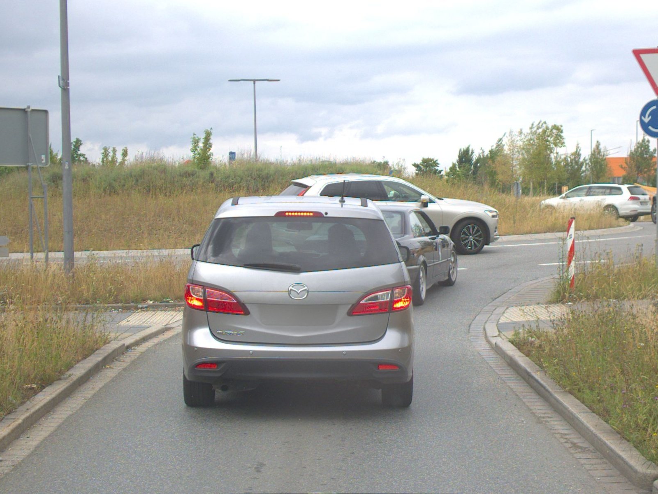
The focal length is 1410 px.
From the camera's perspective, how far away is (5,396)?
394 inches

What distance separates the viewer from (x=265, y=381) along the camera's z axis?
388 inches

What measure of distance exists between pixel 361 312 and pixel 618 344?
2.35 metres

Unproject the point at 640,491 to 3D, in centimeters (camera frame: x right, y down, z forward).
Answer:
(175, 136, 791)

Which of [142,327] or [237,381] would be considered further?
[142,327]

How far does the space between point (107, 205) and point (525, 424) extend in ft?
86.7

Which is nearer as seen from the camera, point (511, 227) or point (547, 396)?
point (547, 396)

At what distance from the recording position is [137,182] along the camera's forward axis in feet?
127

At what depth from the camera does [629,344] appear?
10.8m

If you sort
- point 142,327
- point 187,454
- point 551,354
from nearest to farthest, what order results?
point 187,454 → point 551,354 → point 142,327

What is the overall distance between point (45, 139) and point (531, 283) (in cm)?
798

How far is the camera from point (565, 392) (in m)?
11.0

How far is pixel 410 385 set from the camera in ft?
32.6

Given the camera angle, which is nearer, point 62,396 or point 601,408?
point 601,408

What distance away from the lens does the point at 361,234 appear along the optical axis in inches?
391

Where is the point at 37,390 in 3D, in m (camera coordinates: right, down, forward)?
(-2.24, 1.09, 10.83)

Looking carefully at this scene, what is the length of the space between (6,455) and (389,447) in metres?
2.51

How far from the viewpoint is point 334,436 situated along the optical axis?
9.66 m

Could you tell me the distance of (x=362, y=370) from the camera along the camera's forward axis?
9811 millimetres

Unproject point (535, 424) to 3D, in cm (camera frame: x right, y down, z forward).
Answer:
(148, 127, 1014)

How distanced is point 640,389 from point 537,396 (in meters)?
2.11

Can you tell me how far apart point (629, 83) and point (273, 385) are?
12.8 m

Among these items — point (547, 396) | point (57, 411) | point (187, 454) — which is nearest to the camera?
point (187, 454)
